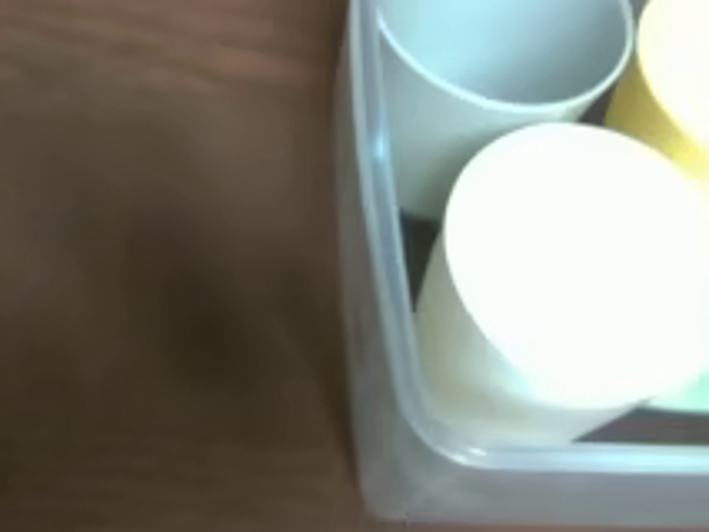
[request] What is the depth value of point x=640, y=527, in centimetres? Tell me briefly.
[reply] In this image, the depth of point x=640, y=527 is roughly 34.6 cm.
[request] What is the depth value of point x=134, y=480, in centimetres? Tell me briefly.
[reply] In this image, the depth of point x=134, y=480 is roughly 31.9 cm.
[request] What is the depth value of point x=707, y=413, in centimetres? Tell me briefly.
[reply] In this image, the depth of point x=707, y=413 is roughly 36.6 cm.
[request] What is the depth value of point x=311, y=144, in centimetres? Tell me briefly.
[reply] In this image, the depth of point x=311, y=144 is roughly 38.6 cm.
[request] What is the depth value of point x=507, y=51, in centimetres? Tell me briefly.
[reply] In this image, the depth of point x=507, y=51 is roughly 36.5 cm.
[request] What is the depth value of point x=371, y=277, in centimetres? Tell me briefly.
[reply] In this image, the depth of point x=371, y=277 is roughly 26.7 cm.
